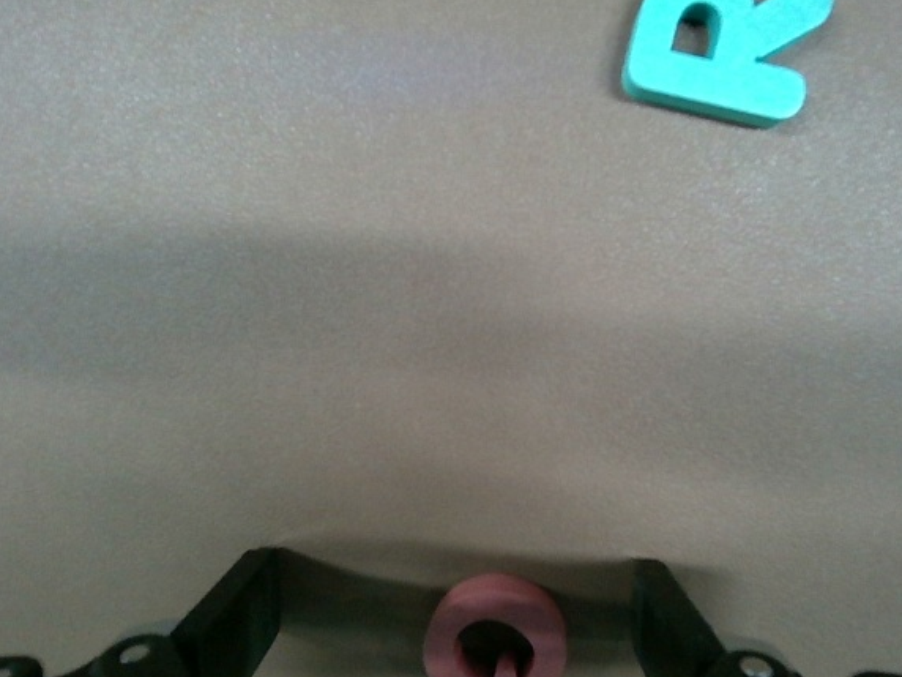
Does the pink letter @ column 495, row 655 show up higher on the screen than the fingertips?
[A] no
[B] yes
[A]
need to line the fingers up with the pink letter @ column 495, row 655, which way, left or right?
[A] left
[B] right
[B]
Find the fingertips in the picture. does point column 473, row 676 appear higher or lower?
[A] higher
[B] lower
[B]
